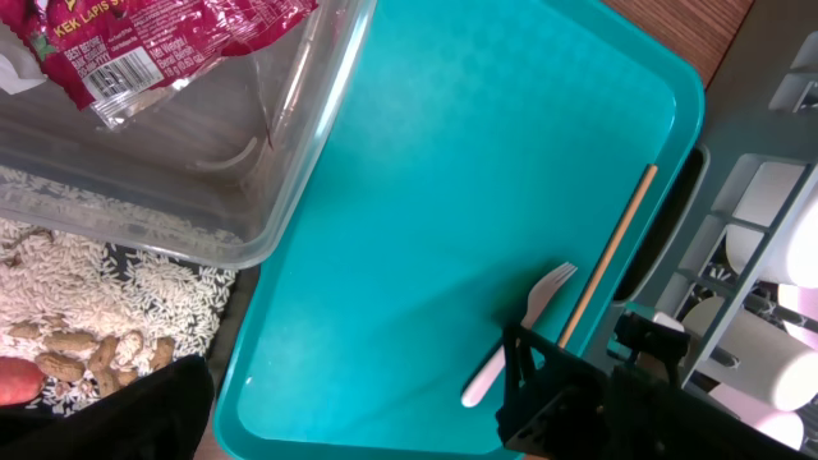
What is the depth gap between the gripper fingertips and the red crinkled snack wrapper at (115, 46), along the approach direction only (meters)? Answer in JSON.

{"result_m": 0.146}

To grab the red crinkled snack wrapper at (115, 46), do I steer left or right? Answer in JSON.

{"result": "left"}

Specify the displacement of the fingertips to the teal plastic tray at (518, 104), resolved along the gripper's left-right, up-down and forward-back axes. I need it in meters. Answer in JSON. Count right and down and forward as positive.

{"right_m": 0.081, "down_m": -0.022, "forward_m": 0.248}

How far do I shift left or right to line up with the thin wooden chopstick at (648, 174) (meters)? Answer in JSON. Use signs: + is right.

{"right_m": 0.210}

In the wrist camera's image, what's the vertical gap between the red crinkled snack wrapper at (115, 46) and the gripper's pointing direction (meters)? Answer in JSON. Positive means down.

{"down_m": -0.065}

